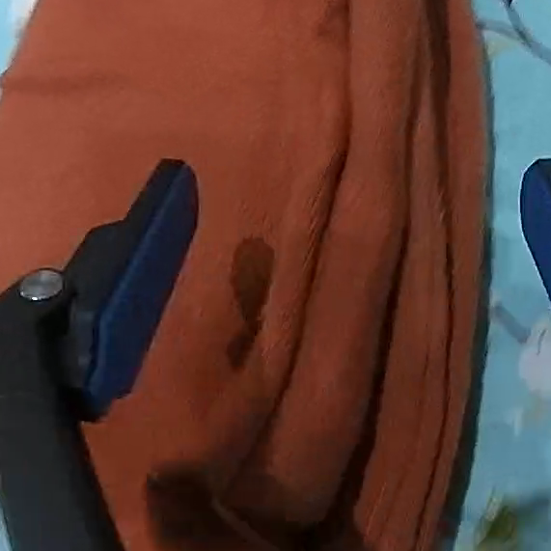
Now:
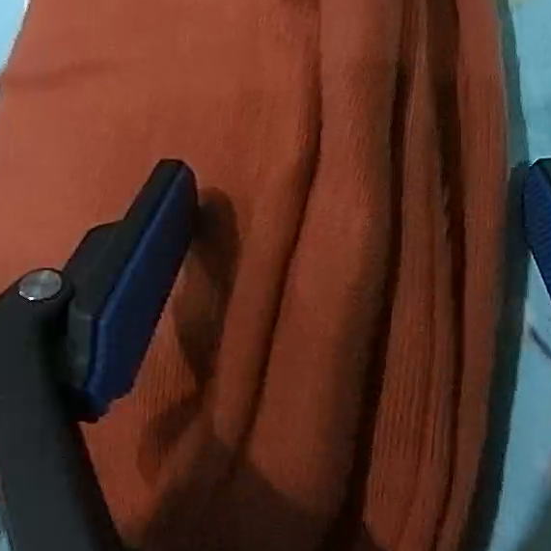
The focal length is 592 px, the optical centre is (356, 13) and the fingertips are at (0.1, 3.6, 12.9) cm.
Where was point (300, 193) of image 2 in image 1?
[323, 202]
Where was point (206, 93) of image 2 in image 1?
[226, 111]
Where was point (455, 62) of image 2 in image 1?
[447, 95]
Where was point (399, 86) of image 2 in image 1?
[411, 115]
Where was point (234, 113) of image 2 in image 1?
[255, 132]
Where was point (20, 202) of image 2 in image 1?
[21, 200]
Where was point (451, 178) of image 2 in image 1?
[443, 188]
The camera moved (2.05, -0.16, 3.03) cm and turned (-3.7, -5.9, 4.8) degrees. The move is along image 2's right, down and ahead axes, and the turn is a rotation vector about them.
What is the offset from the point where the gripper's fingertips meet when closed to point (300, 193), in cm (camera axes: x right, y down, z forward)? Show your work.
Same point in image 1: (323, 202)
Lens distortion: small
With the camera's turn undone = (323, 202) rotated by (3.7, 5.9, -4.8) degrees = (398, 160)
Disparity in x = 398 - 300 = 98 px
Pixels from centre = 398 - 356 = 42 px
Depth = (focal length × move right - pixels from centre × move ahead) / disparity = (592 × 2.05 - 42 × 3.03) / 98 = (1213.6 - 127.26) / 98 = 1086.34 / 98 = 11.1 cm
Right of the camera ≈ -1.1 cm
Down from the camera ≈ 3.5 cm
From the fingertips = (right, down, depth) - fingertips = (-1.1, 3.5, 11.1) - (0.1, 3.6, 12.9) = (-1.2, -0.1, -1.8) cm
Would closing now pinch that exact spot? yes
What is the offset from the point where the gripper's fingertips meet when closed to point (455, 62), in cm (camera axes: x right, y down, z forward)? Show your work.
Same point in image 1: (447, 95)
Lens distortion: small
With the camera's turn undone = (447, 95) rotated by (3.7, 5.9, -4.8) degrees = (515, 47)
Disparity in x = 515 - 455 = 60 px
Pixels from centre = 515 - 356 = 159 px
Depth = (focal length × move right - pixels from centre × move ahead) / disparity = (592 × 2.05 - 159 × 3.03) / 60 = (1213.6 - 481.77) / 60 = 731.83 / 60 = 12.2 cm
Right of the camera = (x - centre x) × depth / focal length = (455 - 356) × 12.2 / 592 = 2.0 cm
Down from the camera = (y - centre y) × depth / focal length = (62 - 13) × 12.2 / 592 = 1.0 cm
From the fingertips = (right, down, depth) - fingertips = (2.0, 1.0, 12.2) - (0.1, 3.6, 12.9) = (1.9, -2.6, -0.7) cm
Would closing now pinch that exact spot? no
